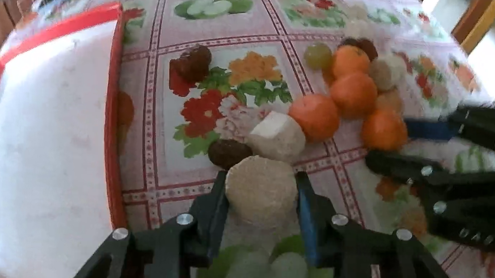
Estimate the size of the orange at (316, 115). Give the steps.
True span ≈ 3.1 cm
Opposite edges: (302, 97), (332, 136)
Apparent span = √((332 − 302)² + (136 − 97)²) = 49 px
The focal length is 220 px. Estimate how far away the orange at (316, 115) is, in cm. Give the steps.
Depth = focal length × true span ÷ apparent span = 220 × 3.1 ÷ 49 = 13.9 cm
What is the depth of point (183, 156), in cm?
13.1
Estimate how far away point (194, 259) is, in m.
0.065
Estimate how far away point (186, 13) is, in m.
0.203
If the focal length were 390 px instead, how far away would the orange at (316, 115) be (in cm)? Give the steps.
Depth = focal length × true span ÷ apparent span = 390 × 3.1 ÷ 49 = 24.7 cm
